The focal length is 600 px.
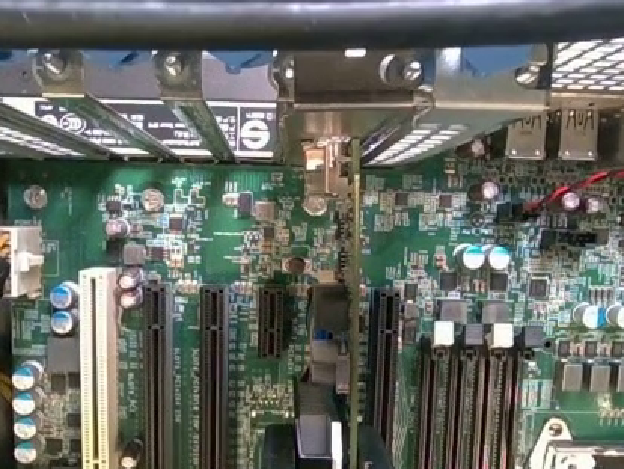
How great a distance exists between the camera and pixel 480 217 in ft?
0.72

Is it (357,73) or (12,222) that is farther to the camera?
(12,222)

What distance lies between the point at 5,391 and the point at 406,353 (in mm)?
149

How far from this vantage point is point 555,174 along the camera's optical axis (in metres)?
0.22

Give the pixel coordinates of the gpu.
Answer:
(357, 308)

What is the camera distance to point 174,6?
2.85 inches

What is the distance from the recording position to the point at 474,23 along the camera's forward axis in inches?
2.84

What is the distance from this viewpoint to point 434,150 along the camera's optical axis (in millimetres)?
165

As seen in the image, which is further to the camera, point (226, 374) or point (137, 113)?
point (226, 374)

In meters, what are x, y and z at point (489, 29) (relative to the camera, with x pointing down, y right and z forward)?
(-0.024, 0.021, 0.073)

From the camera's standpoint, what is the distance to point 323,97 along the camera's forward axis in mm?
107

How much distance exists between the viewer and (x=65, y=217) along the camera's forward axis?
0.21 metres

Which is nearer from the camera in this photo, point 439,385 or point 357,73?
point 357,73

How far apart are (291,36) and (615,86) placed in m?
0.13

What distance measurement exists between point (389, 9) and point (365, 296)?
0.501 ft

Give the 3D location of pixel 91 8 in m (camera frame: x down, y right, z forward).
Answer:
(-0.027, -0.026, 0.072)

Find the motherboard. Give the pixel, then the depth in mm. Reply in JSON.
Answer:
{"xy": [202, 216], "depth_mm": 214}

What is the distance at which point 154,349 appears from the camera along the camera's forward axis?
0.684 feet

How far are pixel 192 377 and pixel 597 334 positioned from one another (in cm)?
15.2
